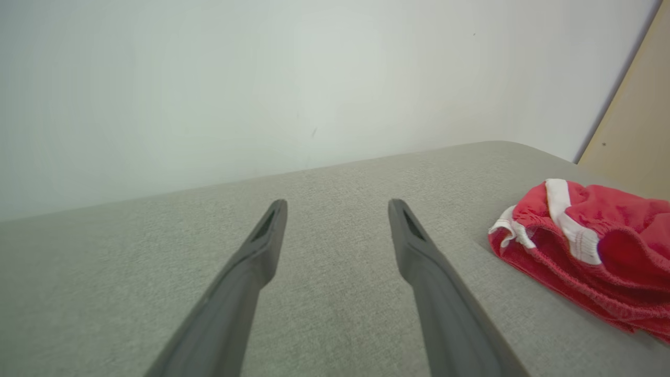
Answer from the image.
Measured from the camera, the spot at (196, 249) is 19.9 centimeters away.
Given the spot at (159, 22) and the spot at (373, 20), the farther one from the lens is the spot at (373, 20).
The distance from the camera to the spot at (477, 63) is 57.6 centimeters.
